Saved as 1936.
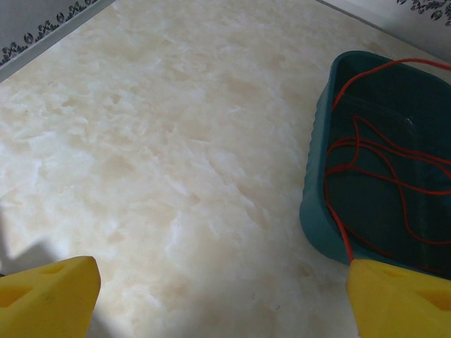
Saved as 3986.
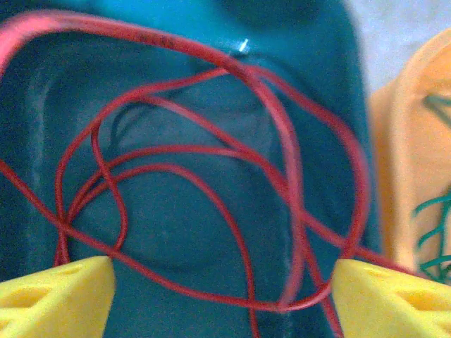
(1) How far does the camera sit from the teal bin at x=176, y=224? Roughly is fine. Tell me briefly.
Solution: Close to 0.15 meters.
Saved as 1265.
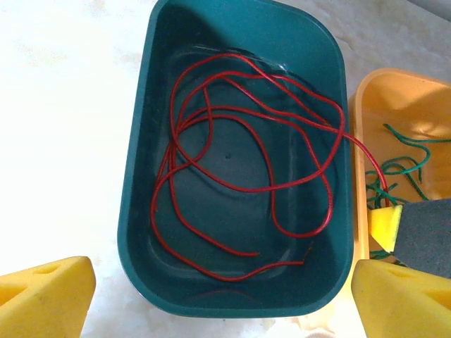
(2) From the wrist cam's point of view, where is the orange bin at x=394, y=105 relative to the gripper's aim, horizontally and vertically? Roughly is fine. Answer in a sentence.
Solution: Adjust 0.19 meters right and 0.01 meters up.
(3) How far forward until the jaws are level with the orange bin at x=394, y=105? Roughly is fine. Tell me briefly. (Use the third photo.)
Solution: 0.23 meters along the approach axis.
